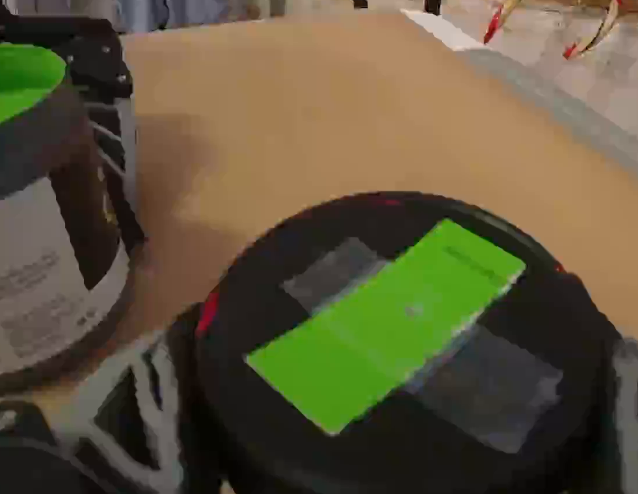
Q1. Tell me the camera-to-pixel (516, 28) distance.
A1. Around 1.104 m

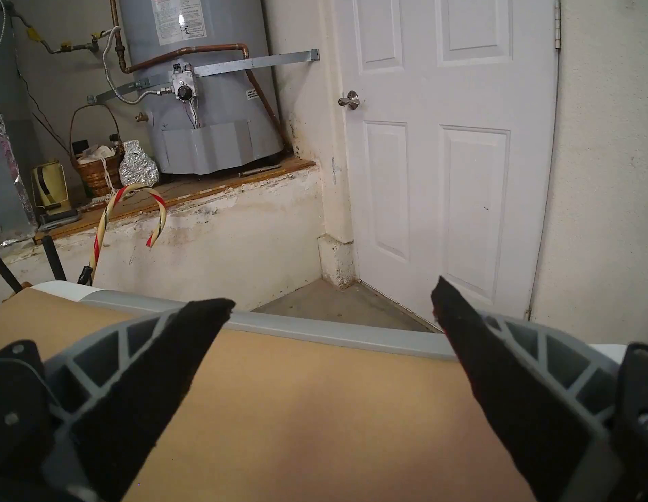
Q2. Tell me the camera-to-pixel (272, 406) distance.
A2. Around 0.210 m

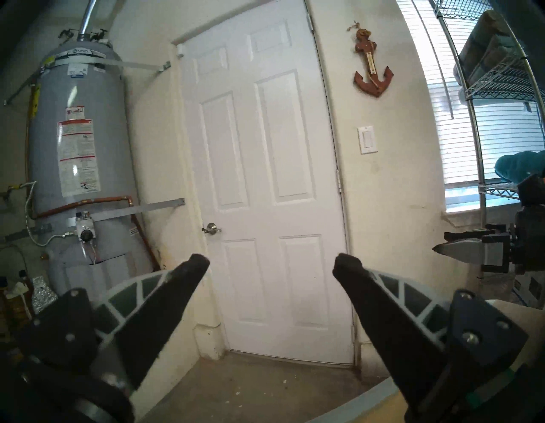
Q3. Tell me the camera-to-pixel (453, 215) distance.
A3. Around 0.740 m

